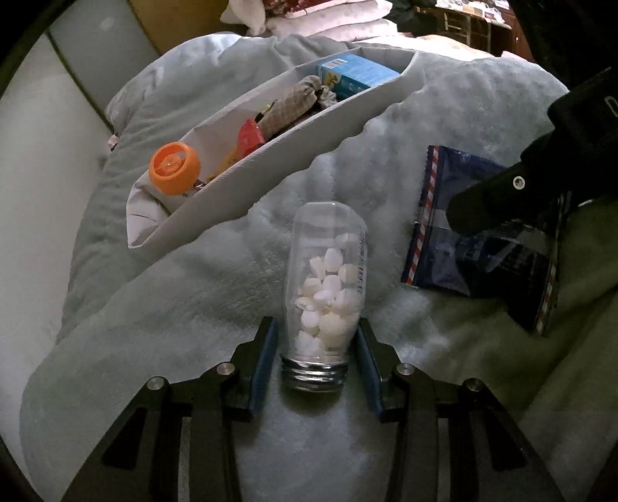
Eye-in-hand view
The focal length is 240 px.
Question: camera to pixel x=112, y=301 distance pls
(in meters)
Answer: 0.100 meters.

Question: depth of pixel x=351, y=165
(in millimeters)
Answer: 125 millimeters.

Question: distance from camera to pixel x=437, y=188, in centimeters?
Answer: 10.7 centimeters.

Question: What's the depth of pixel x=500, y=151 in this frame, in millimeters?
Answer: 99 millimeters.

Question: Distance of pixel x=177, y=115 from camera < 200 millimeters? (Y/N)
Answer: N.

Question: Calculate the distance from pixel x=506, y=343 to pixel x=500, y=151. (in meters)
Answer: 0.111 meters.

